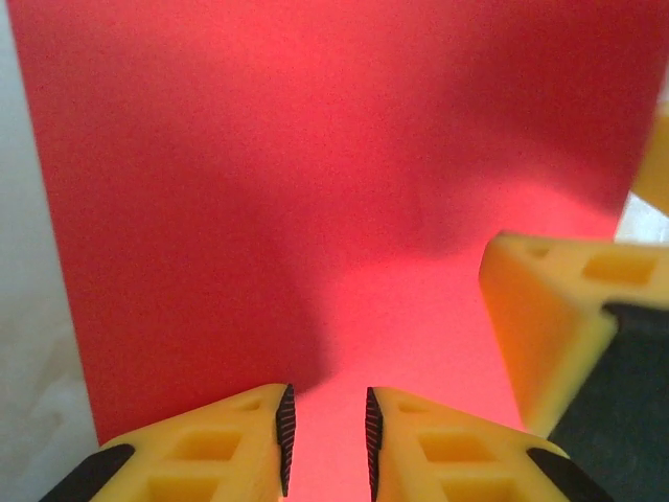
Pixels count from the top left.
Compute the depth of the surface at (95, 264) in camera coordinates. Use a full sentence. The camera is separated from the surface at (95, 264) by 6.6 cm.
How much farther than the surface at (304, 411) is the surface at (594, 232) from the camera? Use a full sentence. Relative to the surface at (304, 411), the surface at (594, 232) is further back by 5.2 cm.
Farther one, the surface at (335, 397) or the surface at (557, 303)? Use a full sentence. In terms of distance to the camera, between the surface at (335, 397) and the surface at (557, 303) the larger belongs to the surface at (335, 397).
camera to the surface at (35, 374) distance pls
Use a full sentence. The surface at (35, 374) sits 6.5 cm from the camera.
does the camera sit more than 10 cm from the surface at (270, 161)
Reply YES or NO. NO
